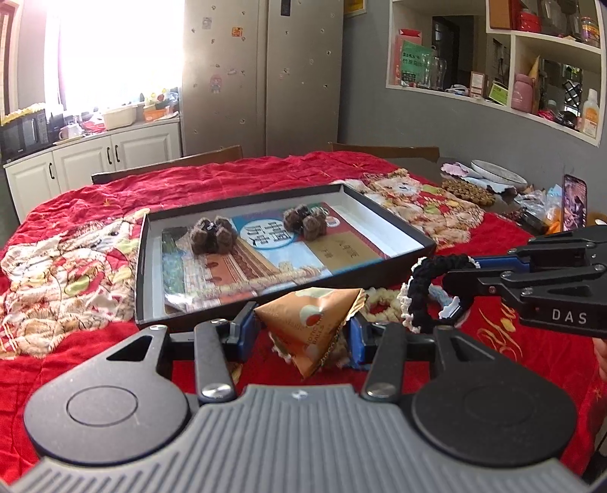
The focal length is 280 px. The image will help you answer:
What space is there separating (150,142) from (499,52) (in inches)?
106.48

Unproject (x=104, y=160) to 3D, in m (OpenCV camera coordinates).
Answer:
(-1.248, -0.510, 1.429)

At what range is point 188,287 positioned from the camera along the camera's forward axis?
27.9 centimetres

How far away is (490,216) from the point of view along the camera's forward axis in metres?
0.469

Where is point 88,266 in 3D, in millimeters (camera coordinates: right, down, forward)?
(-282, 34, 298)

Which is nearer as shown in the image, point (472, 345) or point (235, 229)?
point (472, 345)

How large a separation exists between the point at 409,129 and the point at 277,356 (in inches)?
51.73

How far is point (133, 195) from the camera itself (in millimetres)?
487

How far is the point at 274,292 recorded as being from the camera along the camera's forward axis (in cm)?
22.9

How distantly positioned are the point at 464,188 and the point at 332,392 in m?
0.745

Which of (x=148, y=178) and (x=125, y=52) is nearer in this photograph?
(x=148, y=178)

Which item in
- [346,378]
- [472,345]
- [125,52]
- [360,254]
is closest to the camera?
[472,345]

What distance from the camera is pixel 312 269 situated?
31.8cm

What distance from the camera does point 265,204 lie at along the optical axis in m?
0.428

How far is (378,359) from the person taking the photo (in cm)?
7.7

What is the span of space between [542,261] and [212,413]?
22.3 centimetres

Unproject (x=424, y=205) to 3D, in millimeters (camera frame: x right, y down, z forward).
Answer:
(235, -68, 501)

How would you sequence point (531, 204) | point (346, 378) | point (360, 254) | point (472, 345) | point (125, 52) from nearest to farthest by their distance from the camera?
point (472, 345) < point (346, 378) < point (360, 254) < point (531, 204) < point (125, 52)

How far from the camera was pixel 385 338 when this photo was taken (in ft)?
0.301

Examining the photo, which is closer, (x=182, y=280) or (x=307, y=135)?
(x=182, y=280)

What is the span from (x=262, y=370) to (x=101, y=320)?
6.99 inches

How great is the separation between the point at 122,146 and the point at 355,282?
178.3 centimetres

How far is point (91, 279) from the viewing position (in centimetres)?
28.0
